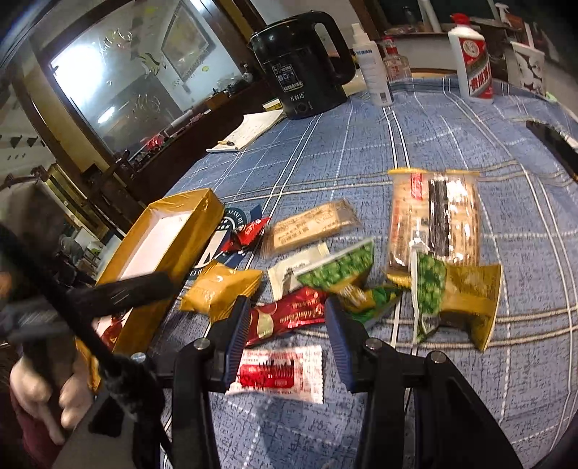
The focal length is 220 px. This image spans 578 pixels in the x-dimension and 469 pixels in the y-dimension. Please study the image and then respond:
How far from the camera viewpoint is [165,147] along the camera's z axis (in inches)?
45.73

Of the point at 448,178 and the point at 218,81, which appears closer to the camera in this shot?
the point at 448,178

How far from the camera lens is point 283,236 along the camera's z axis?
0.207 m

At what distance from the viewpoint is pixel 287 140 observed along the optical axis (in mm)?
387

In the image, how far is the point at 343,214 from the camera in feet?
0.623

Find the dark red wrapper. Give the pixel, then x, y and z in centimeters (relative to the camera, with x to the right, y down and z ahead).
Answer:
[289, 317], at (0.2, 5.2, 15.0)

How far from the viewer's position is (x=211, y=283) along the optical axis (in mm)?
176

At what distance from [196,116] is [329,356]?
159.9cm

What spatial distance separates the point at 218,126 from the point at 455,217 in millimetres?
1533

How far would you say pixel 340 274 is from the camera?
0.410 feet

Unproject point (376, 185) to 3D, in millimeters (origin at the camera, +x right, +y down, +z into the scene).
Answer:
(92, -59, 207)

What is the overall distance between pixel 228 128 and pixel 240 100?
0.785ft

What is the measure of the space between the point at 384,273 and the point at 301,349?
0.079 meters

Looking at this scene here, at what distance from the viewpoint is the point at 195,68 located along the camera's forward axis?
3.728 feet

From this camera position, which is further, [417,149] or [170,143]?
[170,143]

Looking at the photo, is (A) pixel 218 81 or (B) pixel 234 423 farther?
(A) pixel 218 81

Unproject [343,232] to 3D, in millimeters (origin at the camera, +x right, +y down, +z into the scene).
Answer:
(50, -10, 191)

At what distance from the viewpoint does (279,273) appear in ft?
0.575
